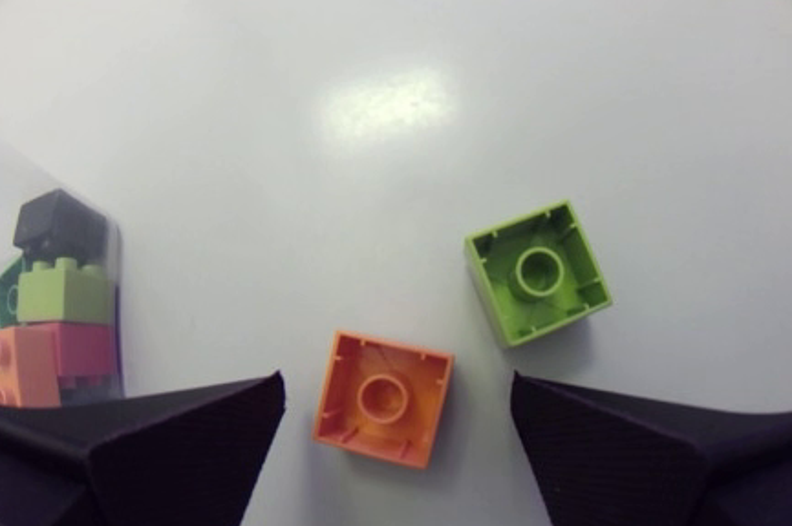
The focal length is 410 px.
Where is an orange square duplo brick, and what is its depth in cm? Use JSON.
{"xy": [386, 378], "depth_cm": 10.7}
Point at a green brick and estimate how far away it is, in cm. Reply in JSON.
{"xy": [66, 291], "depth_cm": 11.3}
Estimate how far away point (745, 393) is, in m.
0.11
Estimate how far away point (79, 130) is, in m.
0.17
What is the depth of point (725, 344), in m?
0.11
